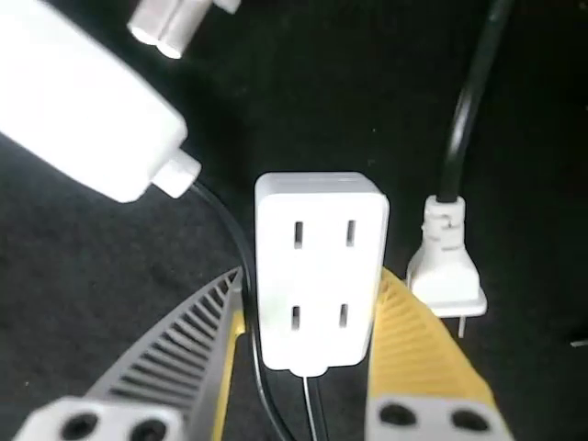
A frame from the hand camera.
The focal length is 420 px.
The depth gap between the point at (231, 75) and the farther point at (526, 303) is 0.037m.
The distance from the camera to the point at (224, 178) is 0.116m.
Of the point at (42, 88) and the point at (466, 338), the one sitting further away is the point at (466, 338).
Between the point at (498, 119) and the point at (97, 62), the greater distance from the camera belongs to the point at (498, 119).
